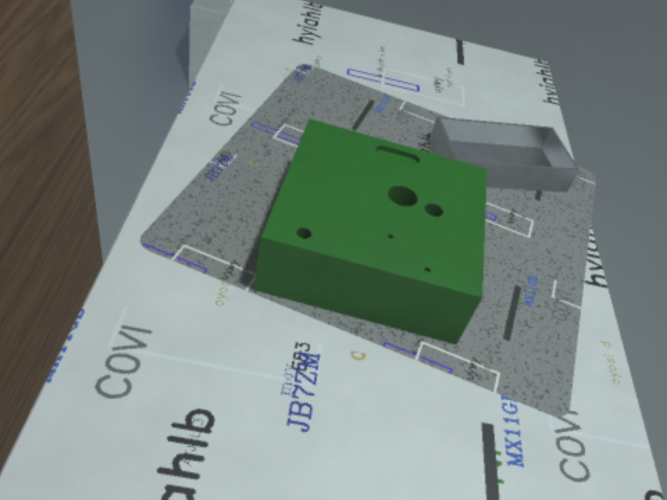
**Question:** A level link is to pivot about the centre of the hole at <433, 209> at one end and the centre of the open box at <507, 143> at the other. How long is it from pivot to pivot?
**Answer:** 23 centimeters

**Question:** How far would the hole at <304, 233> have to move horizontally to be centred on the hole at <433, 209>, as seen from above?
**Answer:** 13 centimeters

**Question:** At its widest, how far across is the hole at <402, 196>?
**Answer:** 3 centimeters

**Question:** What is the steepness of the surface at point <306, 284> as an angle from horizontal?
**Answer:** 90 deg

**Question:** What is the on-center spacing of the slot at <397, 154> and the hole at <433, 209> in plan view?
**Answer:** 8 centimeters

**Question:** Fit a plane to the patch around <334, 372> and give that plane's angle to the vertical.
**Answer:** 90 deg

